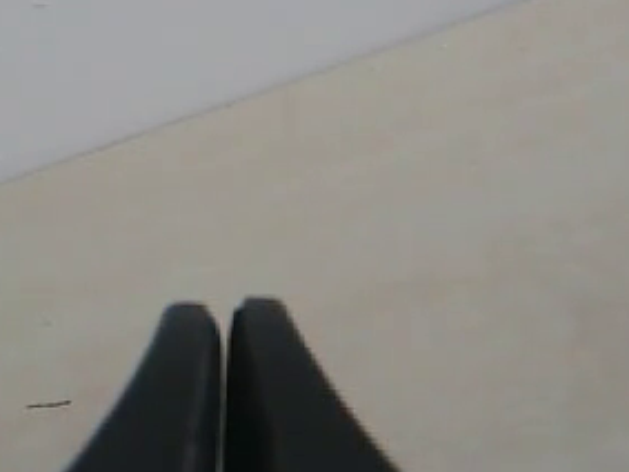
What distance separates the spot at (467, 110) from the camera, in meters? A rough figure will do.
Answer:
The depth is 0.61 meters.
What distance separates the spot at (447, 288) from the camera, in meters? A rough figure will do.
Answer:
The depth is 0.49 meters.
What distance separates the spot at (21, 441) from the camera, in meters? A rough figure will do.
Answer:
The depth is 0.49 meters.
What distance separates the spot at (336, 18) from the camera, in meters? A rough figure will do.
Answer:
The depth is 0.69 meters.
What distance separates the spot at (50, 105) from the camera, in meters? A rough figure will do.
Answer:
The depth is 0.69 meters.
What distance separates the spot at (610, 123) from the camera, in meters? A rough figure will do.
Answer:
The depth is 0.56 meters.
